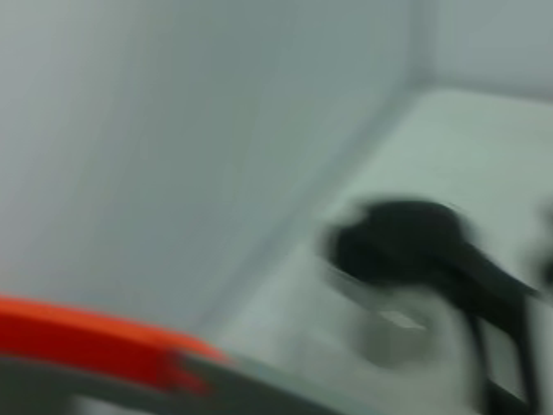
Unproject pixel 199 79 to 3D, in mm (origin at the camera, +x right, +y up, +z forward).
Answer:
(-47, 79, 612)

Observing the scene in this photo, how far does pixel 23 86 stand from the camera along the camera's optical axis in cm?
46.6

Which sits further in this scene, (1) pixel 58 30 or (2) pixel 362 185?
(2) pixel 362 185

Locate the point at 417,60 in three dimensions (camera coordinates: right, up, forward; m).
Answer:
(0.129, 0.136, 0.922)

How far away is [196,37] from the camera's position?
1.955ft

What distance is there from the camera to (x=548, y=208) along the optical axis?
0.742 meters

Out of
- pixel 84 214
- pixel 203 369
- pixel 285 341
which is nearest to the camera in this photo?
pixel 203 369

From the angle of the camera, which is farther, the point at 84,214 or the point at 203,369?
the point at 84,214

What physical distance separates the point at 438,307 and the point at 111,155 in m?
0.240

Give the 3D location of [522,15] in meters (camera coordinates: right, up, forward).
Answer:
(0.210, 0.164, 0.862)

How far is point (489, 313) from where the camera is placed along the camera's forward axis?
1.675 ft

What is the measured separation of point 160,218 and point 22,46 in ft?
0.576

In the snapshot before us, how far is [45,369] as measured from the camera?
0.396 m

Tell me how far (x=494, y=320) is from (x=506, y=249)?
201 mm

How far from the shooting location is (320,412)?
339 mm

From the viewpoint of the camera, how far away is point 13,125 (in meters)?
0.467

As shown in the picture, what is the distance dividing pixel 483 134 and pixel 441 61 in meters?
0.110

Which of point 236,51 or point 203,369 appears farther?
point 236,51

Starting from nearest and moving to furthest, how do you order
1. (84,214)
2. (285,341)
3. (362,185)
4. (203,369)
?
(203,369) → (84,214) → (285,341) → (362,185)

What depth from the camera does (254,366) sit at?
353 mm

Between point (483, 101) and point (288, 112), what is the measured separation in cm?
22.4

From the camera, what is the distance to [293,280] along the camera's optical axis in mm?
694

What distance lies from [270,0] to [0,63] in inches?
10.30
